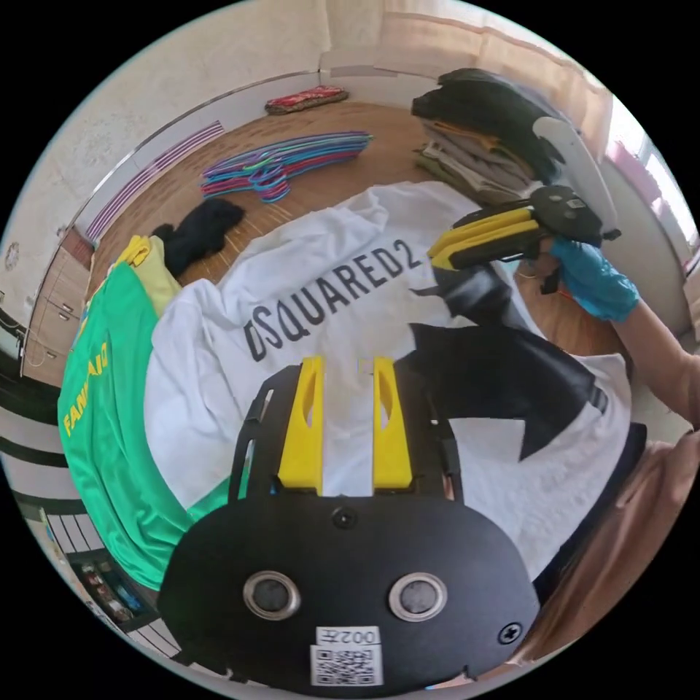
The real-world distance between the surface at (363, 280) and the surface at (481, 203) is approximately 47.0 centimetres.
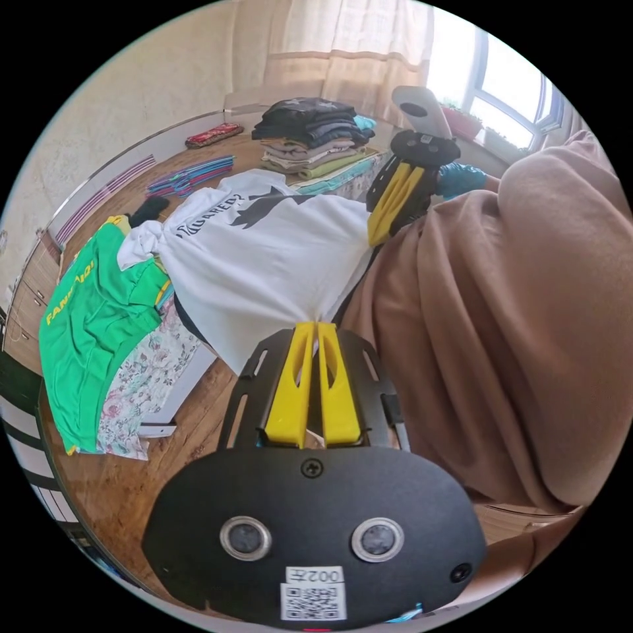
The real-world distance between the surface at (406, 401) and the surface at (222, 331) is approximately 31.2 centimetres.
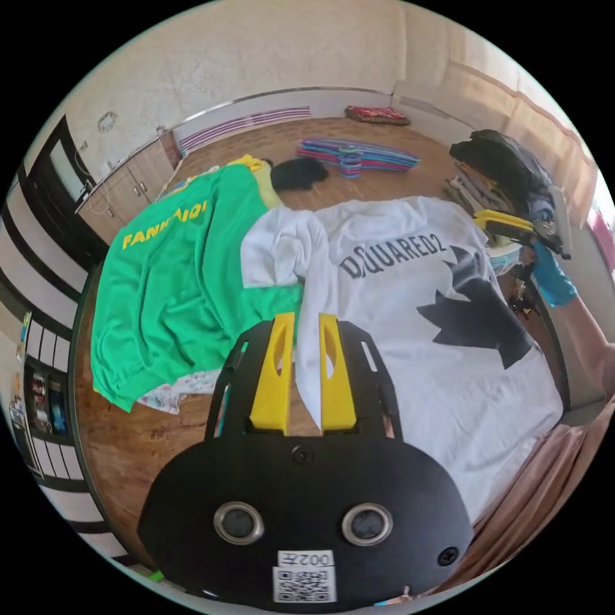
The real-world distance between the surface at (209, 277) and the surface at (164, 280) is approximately 14.6 centimetres.
